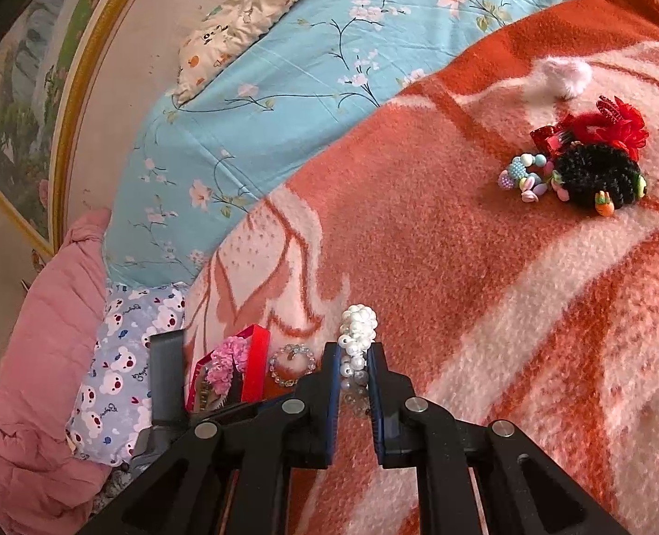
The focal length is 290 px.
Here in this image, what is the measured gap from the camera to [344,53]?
35.4 cm

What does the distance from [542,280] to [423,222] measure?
13.2 centimetres

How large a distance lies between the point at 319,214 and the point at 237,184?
0.649ft

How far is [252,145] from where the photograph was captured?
45.6cm

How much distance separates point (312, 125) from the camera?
427 millimetres

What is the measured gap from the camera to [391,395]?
0.271 ft

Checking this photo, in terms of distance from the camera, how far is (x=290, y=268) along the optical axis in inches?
17.08

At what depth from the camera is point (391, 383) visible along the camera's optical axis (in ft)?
0.291

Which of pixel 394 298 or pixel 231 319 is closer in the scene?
pixel 394 298

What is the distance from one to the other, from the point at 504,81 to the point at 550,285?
0.890ft

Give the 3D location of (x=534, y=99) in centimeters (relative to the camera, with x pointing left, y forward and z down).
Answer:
(-20.2, 19.7, -17.5)

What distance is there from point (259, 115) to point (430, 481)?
0.503 meters

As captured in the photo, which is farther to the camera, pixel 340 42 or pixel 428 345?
pixel 340 42

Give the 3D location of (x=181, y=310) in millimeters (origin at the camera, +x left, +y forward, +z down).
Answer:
(421, 728, 118)

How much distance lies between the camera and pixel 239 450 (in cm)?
6.4

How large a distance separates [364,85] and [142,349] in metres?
0.754

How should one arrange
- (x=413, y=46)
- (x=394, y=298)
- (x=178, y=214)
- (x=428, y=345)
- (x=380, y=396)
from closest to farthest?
(x=380, y=396)
(x=428, y=345)
(x=394, y=298)
(x=413, y=46)
(x=178, y=214)

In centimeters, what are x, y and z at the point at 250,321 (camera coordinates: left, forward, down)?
(12.9, 45.0, 8.7)

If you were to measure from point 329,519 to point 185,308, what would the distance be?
2.281 ft

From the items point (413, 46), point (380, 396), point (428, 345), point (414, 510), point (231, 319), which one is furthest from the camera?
point (231, 319)

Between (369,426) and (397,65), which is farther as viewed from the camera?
(397,65)

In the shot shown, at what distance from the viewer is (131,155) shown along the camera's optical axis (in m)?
0.496

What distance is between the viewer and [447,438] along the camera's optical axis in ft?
0.195
